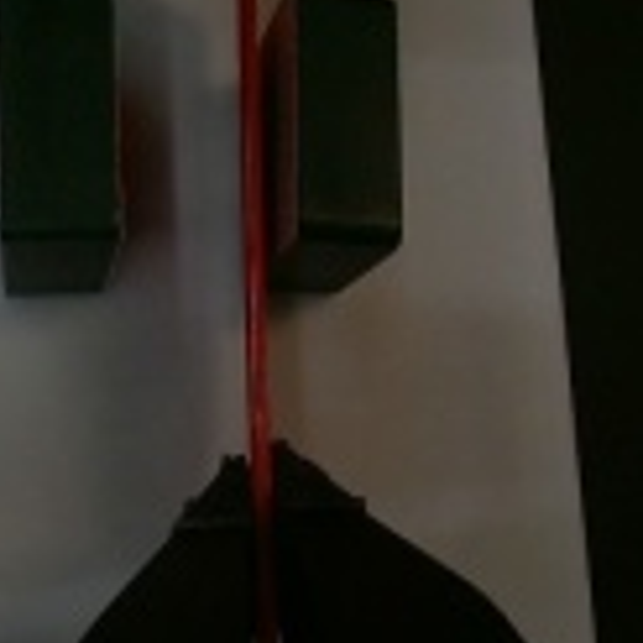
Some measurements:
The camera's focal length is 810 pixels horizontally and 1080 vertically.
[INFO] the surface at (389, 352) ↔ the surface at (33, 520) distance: 2.9 in.
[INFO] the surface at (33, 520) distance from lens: 5.7 in.
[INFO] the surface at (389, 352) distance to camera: 6.6 in.
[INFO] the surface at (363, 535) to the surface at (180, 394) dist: 2.3 in.
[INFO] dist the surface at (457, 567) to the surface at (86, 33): 4.1 in.
